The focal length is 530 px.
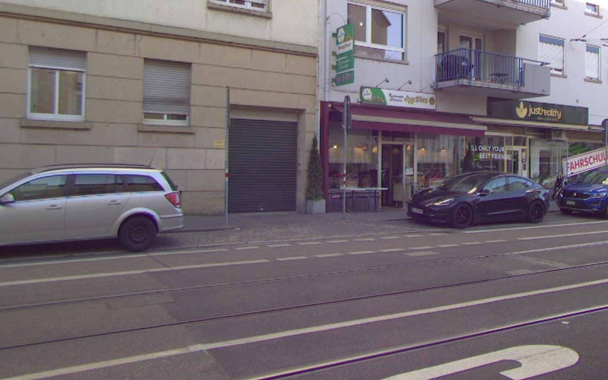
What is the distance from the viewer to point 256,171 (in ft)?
51.4

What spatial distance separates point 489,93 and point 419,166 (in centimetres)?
387

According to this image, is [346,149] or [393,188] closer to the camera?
[346,149]

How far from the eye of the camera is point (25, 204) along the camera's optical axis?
940 cm

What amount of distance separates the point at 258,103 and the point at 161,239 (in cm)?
571

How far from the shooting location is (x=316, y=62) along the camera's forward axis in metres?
15.9

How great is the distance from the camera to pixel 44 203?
31.3 ft

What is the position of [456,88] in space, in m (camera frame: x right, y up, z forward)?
(5.44, 3.45, 18.35)

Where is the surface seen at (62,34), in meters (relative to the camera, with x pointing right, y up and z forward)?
(-5.61, 3.52, 12.99)

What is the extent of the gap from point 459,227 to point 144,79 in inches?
344

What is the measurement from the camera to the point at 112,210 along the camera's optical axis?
9968 mm

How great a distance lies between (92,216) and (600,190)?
567 inches

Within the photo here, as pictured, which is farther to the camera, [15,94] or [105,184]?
[15,94]

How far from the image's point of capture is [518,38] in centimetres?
1967

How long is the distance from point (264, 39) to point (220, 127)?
2.69 metres

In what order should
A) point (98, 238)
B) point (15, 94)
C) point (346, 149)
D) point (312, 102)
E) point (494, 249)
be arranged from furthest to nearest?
point (346, 149), point (312, 102), point (15, 94), point (98, 238), point (494, 249)

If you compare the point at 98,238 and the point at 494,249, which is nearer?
the point at 494,249

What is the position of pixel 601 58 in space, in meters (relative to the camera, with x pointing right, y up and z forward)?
(13.18, 5.57, 21.98)

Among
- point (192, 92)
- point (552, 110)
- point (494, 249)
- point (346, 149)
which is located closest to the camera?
point (494, 249)

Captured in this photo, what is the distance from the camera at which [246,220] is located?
13125 millimetres

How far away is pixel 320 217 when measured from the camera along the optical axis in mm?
14005

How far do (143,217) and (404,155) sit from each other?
10949 millimetres

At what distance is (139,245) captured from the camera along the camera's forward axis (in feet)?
33.8
